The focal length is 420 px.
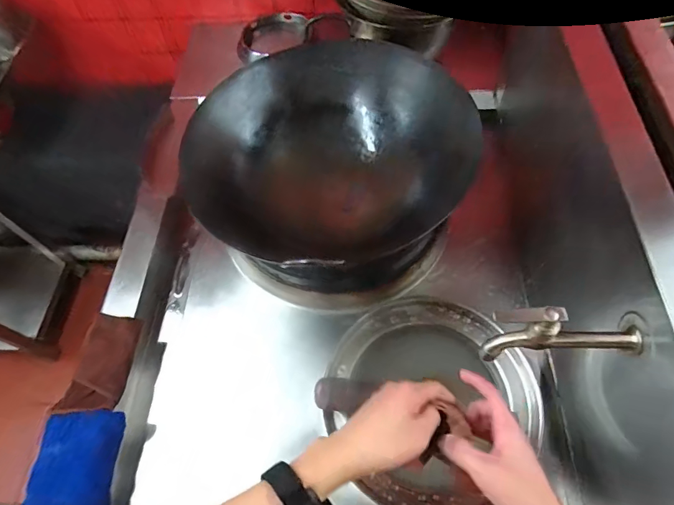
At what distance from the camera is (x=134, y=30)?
1215 millimetres

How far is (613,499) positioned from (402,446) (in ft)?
1.119

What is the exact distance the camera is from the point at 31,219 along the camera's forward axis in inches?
65.46

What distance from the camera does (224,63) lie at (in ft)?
3.630

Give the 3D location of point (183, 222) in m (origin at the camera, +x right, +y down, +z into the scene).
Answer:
(-0.317, -0.061, 0.869)

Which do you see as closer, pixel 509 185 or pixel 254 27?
pixel 509 185

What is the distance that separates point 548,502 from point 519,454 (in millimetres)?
43

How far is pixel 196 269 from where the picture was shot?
2.690ft

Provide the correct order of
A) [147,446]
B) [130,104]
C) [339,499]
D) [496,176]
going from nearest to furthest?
1. [339,499]
2. [147,446]
3. [496,176]
4. [130,104]

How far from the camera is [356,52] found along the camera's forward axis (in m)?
0.776

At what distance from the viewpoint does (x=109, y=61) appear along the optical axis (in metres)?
1.367

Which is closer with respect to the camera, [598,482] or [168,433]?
[598,482]

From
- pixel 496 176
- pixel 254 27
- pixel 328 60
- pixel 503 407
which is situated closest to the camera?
pixel 503 407

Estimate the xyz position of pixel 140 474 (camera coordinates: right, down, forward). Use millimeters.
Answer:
(-318, 359, 679)

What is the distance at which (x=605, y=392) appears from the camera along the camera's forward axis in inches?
22.26

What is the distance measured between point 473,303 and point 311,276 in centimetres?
29.7

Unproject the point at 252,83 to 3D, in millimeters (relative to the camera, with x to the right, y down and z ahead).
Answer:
(-155, -313, 775)

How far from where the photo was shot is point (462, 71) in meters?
0.950

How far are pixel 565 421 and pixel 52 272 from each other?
1.906 meters

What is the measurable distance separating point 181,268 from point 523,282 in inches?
26.15

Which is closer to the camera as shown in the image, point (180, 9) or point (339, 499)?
point (339, 499)

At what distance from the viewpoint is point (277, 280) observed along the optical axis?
2.486 ft

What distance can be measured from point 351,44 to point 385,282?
444mm
